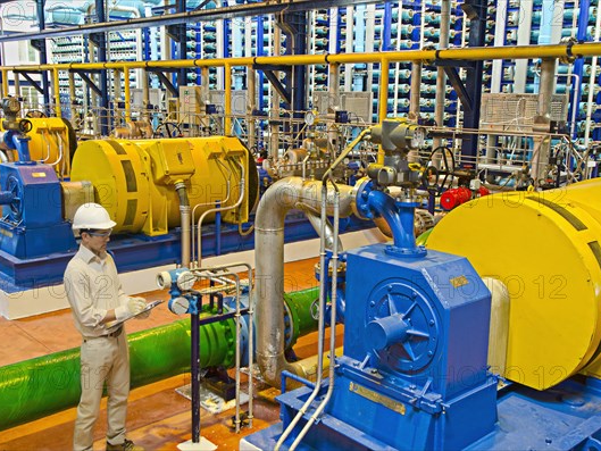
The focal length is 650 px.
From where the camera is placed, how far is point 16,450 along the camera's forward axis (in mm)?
3910

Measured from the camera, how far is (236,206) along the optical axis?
7.57 metres

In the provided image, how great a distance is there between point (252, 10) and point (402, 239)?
353 inches

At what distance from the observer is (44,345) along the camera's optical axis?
554cm

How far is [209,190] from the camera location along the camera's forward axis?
7.54 m

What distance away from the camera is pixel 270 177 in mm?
8528

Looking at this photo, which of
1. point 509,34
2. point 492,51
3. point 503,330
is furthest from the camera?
point 509,34

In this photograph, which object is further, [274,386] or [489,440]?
[274,386]

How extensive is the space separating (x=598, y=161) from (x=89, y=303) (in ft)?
31.6

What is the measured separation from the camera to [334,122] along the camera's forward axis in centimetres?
915

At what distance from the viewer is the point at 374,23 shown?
13.7 meters

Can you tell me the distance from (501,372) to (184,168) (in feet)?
14.8

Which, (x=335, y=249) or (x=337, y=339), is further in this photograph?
(x=337, y=339)

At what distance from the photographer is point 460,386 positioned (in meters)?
2.92

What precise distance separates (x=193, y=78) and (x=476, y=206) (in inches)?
657

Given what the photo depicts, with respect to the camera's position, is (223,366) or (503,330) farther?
(223,366)

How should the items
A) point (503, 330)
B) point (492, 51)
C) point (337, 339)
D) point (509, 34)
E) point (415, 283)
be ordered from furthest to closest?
point (509, 34) → point (492, 51) → point (337, 339) → point (503, 330) → point (415, 283)

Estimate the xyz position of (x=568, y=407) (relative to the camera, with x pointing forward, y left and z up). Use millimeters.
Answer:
(3433, -1410, -956)

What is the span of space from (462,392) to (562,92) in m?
9.59

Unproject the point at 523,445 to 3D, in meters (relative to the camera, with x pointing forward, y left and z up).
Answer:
(3.04, -1.04, -1.03)

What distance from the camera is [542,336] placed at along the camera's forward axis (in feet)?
10.9

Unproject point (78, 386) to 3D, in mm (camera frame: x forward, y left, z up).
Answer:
(3730, 1273, -927)

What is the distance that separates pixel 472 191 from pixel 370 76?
6.50 meters
